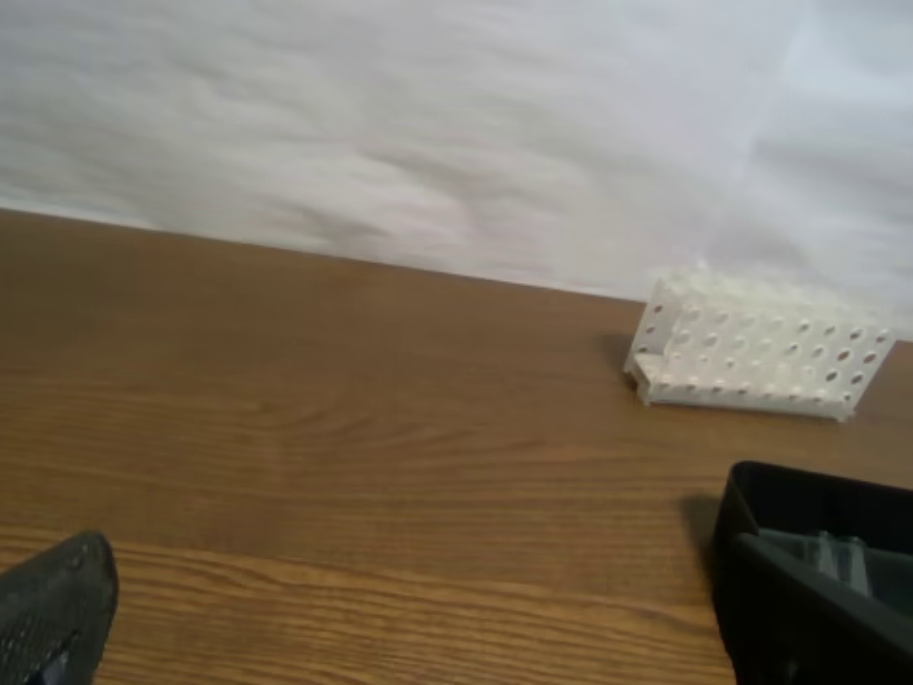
**What would you say the width of the white perforated rack is? I need it in centimeters. No need to be exact. Digits only.**
10

**What's the distance from my viewpoint to the white perforated rack? I need it in centimeters. No need to be exact. Digits only.**
46

**Need to know how long the white perforated rack is before moving on. I need it in centimeters. No need to be exact. Digits only.**
19

